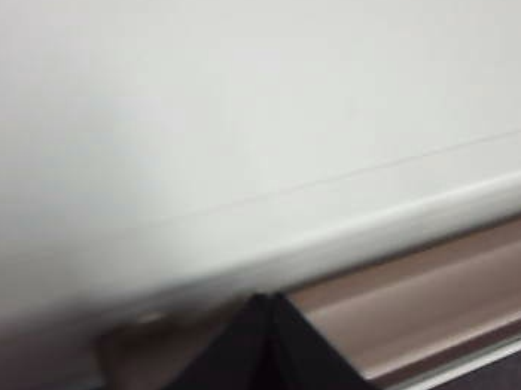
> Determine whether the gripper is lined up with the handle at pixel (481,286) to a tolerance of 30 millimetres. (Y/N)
N
